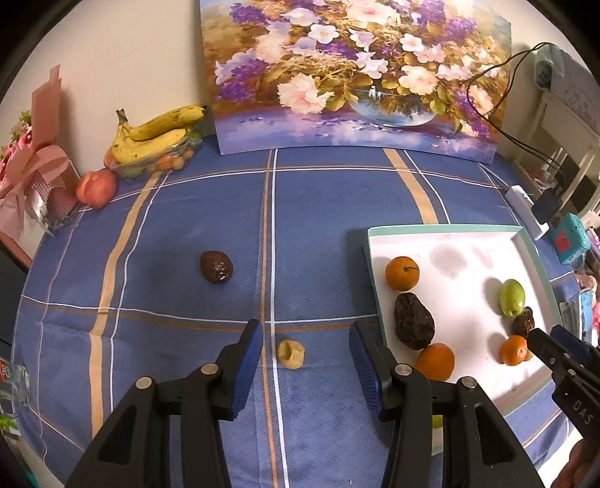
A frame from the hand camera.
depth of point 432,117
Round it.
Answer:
31 cm from the camera.
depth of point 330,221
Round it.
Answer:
27 cm from the camera.
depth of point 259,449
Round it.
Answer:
15 cm from the camera.
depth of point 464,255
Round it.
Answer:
24 cm from the camera.
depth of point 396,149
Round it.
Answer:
36 cm from the camera.
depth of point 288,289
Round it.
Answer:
23 cm from the camera.
